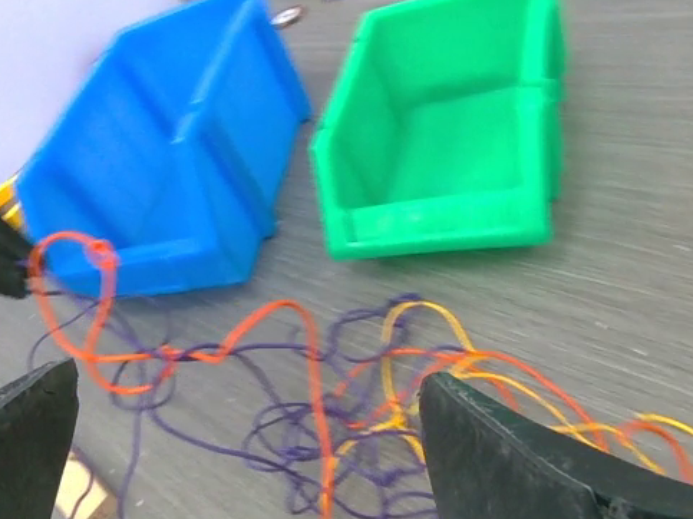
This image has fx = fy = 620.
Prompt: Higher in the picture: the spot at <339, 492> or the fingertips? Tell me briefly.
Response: The fingertips are higher in the picture.

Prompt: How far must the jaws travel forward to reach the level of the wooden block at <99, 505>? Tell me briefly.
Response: About 54mm along the axis.

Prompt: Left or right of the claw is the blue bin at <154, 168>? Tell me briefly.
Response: Easy: left.

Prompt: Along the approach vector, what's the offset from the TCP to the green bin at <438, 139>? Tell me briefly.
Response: Looks like 282mm.

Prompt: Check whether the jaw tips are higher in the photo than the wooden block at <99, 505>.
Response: Yes.

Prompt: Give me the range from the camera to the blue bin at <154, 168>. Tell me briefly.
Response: 551mm from the camera.

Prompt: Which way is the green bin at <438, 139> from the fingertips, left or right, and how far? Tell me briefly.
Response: 127mm to the right, roughly.

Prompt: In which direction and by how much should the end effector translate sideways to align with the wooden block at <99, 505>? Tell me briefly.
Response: Best guess: 86mm to the left.

